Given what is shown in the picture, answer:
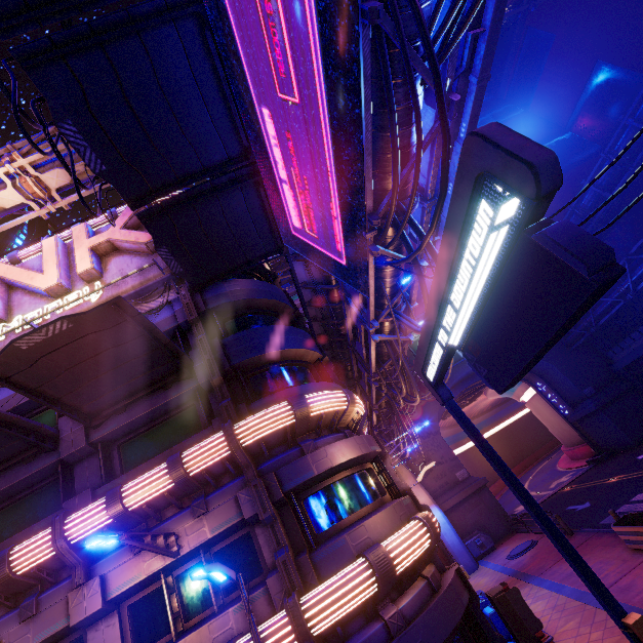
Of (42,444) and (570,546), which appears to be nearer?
(570,546)

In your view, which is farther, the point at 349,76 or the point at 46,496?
the point at 46,496

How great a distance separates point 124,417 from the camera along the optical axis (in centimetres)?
1149

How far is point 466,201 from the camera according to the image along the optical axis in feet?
11.1

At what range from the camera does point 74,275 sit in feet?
46.7

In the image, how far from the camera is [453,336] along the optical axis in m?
5.09

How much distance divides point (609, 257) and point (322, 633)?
31.1ft

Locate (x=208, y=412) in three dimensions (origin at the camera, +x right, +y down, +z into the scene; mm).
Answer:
(-4006, 3248, 11633)

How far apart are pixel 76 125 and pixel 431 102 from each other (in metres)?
8.51

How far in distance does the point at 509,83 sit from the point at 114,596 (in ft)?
177

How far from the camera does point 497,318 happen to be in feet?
12.5

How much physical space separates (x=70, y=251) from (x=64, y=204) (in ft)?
9.81

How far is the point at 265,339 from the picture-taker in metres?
12.9

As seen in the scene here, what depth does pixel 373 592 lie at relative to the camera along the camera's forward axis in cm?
785

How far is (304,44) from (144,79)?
4703mm

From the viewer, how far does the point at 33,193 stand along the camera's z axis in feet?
51.5

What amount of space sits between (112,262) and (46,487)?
29.2 feet

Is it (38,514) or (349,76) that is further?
(38,514)

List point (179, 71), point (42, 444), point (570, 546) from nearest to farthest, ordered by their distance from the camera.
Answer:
point (570, 546) < point (179, 71) < point (42, 444)

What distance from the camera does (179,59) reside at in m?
8.18

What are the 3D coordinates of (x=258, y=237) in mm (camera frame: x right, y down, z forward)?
(-2523, -3386, 13256)

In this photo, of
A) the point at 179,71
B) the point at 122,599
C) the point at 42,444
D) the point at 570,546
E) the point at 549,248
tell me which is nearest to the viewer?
the point at 549,248

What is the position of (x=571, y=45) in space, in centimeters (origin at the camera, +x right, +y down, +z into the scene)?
(2402, -2646, 3167)
